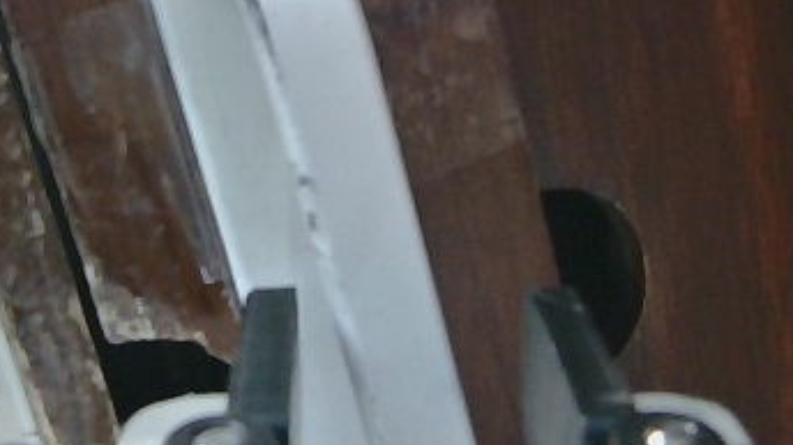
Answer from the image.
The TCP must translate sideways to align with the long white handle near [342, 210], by 0.010 m left.
